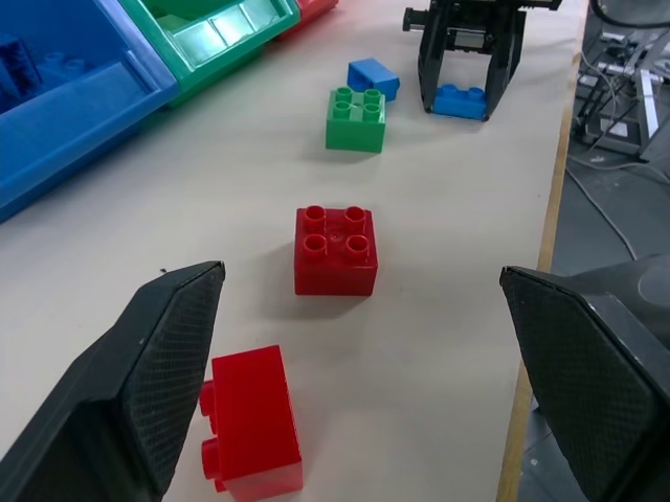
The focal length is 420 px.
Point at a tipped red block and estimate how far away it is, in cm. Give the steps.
Location: (252, 433)
Endpoints: (214, 433), (293, 417)
Size in pixels = √((293 − 214)² + (433 − 417)²) = 81 px
Real size ≈ 2.0 cm
Depth = focal length × real size / size in pixels = 420 × 2.0 / 81 = 10.4 cm
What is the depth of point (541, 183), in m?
0.207
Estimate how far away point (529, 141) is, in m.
0.231
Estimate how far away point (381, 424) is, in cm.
12.8
